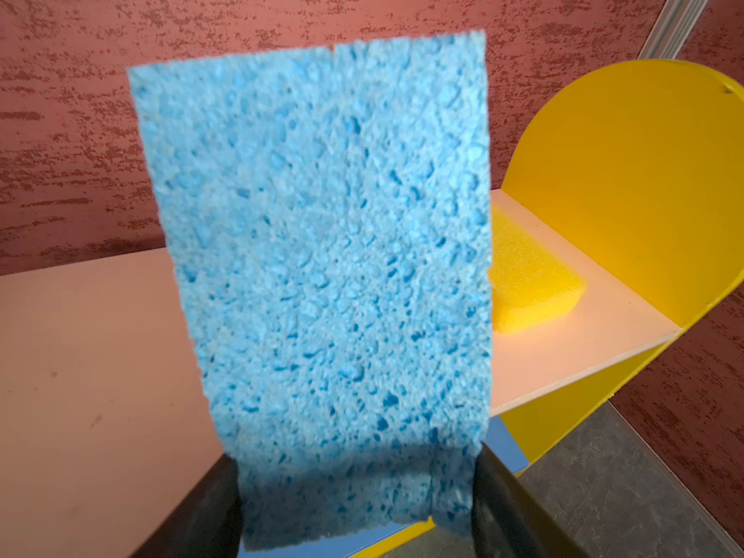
Question: To bring the yellow sponge near <526, 286> to the light blue sponge near <334, 242>, is the motion to the right or to the left in the image?
Answer: left

Question: The yellow sponge near <526, 286> stays put while the light blue sponge near <334, 242> is moved to it. Is that move closer to the camera or farther from the camera?
Answer: farther

Question: Estimate the width of the light blue sponge near <334, 242>: is it above 3 centimetres? Answer yes or no.
Answer: yes

